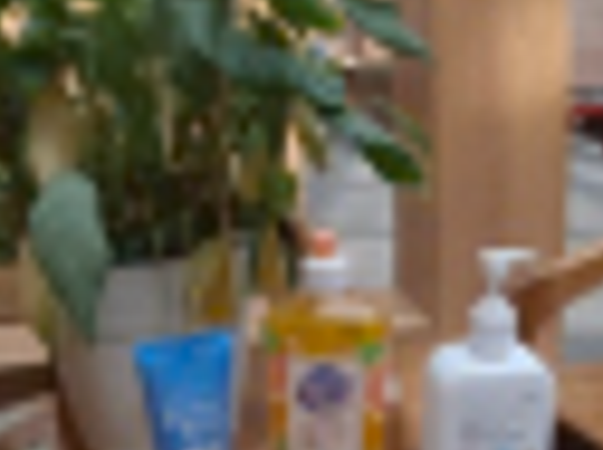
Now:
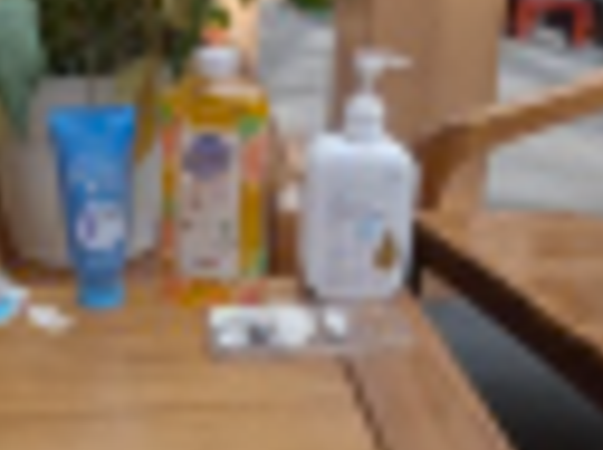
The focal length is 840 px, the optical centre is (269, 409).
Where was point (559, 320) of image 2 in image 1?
out of view
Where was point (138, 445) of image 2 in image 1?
out of view
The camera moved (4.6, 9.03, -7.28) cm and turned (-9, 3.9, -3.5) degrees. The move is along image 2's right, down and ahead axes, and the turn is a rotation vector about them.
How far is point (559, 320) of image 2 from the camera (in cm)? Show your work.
Match in image 1: out of view, so can't triangulate
Depth by eye ≈ 102.5 cm
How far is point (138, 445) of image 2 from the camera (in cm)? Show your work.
Match in image 1: out of view, so can't triangulate
Depth by eye ≈ 50.4 cm
